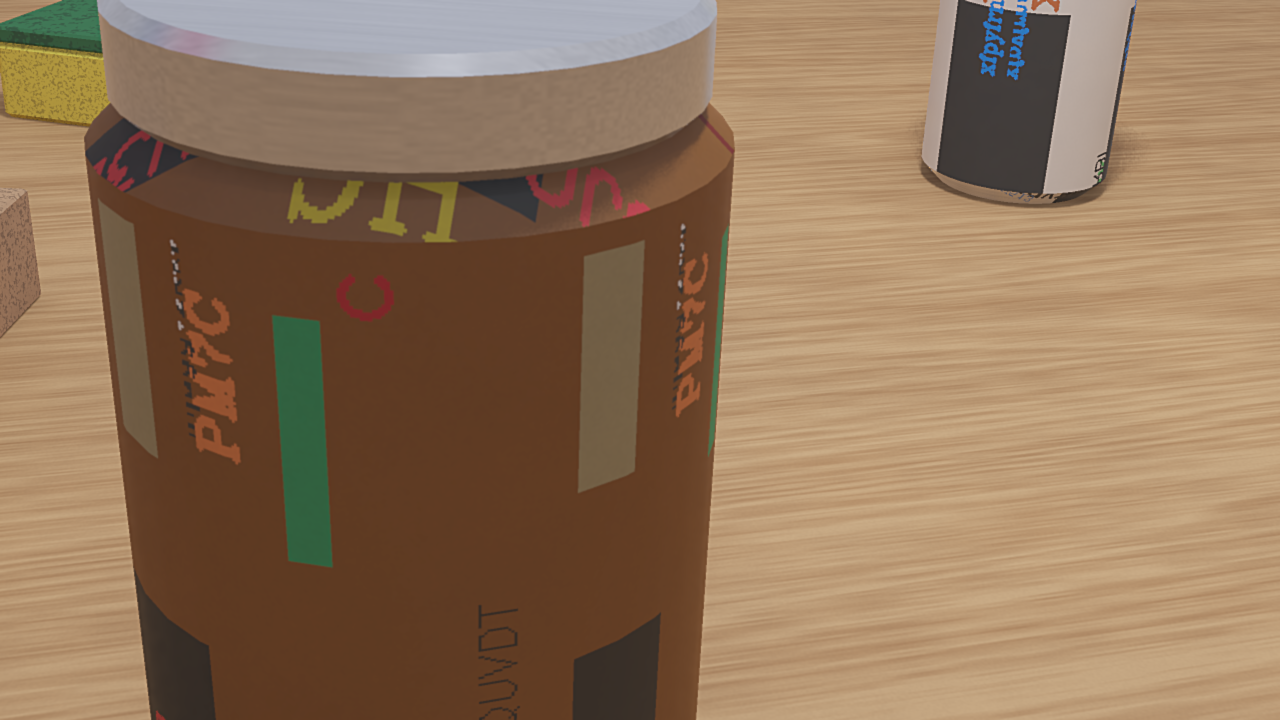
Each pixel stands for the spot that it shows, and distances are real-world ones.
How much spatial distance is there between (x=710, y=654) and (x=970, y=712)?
0.051m

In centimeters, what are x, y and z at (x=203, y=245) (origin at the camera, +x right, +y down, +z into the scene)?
(-5.0, -1.3, 18.3)

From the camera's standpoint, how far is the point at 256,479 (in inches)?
7.63

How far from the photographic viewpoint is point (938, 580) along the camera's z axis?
33.8 centimetres

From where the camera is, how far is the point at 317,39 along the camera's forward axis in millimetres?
178

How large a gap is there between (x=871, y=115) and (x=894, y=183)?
0.276ft

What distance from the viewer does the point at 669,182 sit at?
0.637 ft

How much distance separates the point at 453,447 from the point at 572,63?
0.048m

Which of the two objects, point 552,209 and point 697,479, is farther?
point 697,479

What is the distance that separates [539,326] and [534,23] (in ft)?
0.118

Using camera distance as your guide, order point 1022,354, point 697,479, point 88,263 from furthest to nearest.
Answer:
1. point 88,263
2. point 1022,354
3. point 697,479

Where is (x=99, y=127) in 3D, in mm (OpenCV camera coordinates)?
(-69, -30, 204)

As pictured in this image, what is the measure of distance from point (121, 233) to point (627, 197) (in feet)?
0.202

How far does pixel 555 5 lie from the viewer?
19.7 centimetres

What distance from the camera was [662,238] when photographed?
0.636 ft

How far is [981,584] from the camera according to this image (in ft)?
1.105

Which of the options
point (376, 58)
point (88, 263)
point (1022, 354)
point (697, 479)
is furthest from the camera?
point (88, 263)

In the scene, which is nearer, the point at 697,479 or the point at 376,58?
the point at 376,58

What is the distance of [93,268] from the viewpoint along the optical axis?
472mm

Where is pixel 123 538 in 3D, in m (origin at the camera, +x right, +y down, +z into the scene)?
(-0.111, 0.038, 0.340)

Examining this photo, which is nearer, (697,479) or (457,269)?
(457,269)

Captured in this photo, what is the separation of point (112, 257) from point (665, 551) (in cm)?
8.2

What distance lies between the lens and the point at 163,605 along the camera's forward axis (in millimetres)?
215
